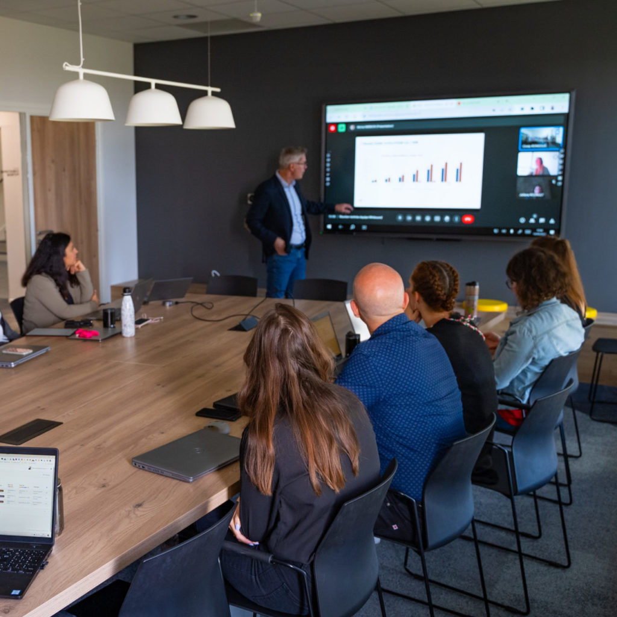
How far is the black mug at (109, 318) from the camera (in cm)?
370.1
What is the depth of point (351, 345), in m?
3.287
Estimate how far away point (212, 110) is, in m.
3.879
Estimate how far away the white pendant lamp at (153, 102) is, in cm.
348.6
